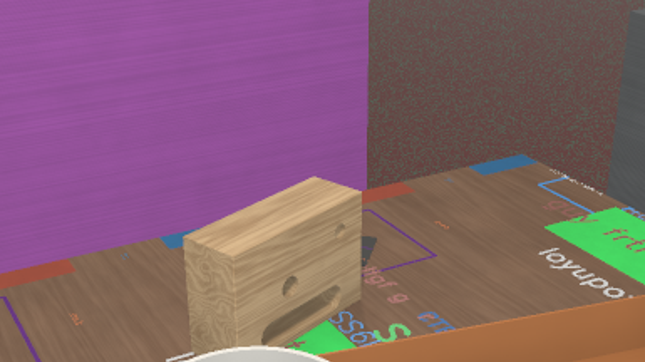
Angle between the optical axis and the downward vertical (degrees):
67°
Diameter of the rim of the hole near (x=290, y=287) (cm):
1.6 centimeters
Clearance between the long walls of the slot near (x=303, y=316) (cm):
2.1 centimeters
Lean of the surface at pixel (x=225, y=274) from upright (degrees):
0°
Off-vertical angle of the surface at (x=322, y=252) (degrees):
0°
